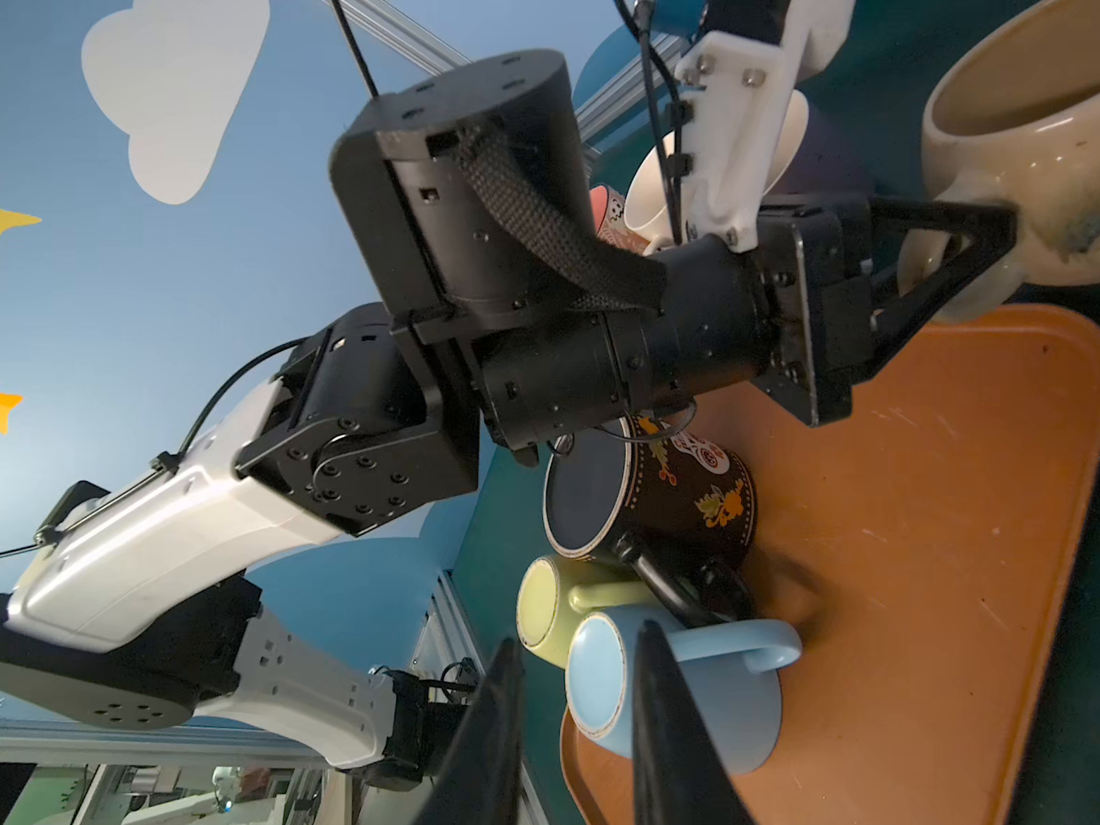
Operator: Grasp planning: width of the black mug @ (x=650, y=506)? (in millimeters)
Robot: Approx. 143 mm
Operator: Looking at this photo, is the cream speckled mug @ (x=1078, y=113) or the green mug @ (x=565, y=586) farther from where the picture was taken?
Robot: The green mug
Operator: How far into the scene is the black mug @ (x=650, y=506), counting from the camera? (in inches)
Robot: Approx. 11.4 in
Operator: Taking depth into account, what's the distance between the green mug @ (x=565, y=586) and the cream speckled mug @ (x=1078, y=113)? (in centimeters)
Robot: Approx. 31.3 cm
